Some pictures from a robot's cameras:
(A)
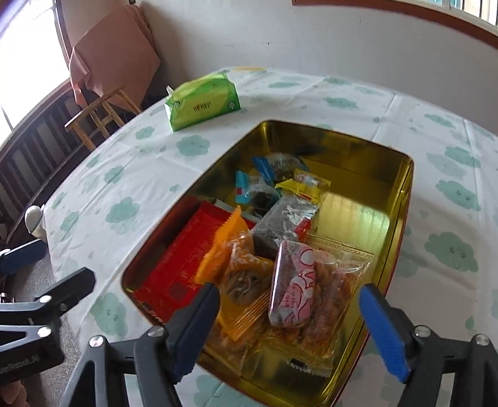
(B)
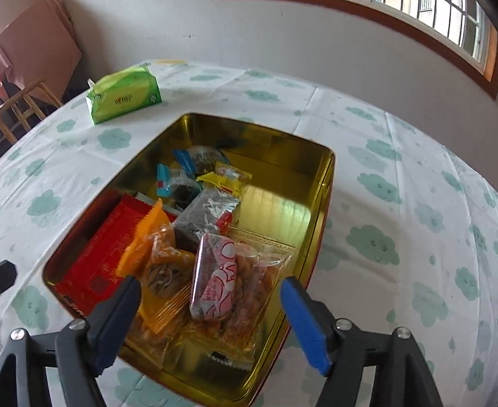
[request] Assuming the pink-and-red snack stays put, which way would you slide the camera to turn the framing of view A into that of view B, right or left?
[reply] Right.
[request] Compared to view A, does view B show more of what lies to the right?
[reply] Yes.
